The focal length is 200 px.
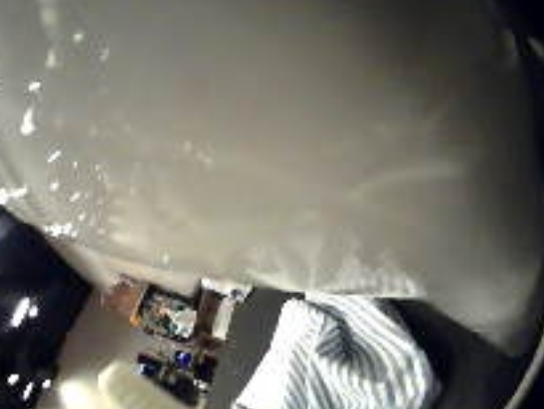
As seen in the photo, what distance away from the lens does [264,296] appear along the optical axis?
61.4 centimetres

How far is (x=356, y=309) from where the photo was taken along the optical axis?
0.800 feet

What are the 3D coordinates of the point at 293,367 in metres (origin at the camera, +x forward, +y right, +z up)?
(0.247, 0.046, -0.233)

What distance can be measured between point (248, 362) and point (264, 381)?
0.148 meters

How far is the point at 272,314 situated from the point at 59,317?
22.240 ft

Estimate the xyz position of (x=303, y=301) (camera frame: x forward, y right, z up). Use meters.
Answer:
(0.368, 0.067, -0.180)

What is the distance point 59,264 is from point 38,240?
1.140 meters

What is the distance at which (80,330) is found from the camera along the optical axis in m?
3.504

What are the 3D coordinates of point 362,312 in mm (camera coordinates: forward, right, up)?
(230, 118, -129)

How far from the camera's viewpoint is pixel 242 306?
29.51 inches

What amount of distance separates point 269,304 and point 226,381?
0.313 metres

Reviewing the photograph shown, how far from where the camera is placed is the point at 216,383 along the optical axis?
568 mm

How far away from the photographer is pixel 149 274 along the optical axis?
1.900 m

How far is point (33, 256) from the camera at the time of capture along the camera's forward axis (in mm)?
2112

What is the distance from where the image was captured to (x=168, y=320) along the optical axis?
139.9 cm

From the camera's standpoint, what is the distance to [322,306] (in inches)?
12.72
